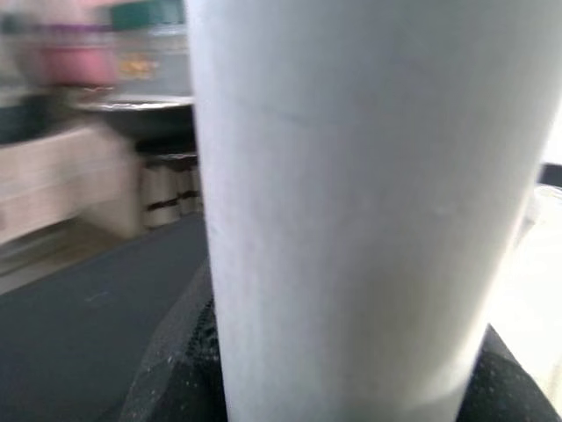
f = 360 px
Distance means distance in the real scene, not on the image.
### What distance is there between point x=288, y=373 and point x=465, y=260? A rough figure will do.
About 3 centimetres.

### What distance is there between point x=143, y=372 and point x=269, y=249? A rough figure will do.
About 3 centimetres.

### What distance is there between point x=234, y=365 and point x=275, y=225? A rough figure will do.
About 3 centimetres.

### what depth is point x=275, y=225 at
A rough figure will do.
About 5 centimetres.

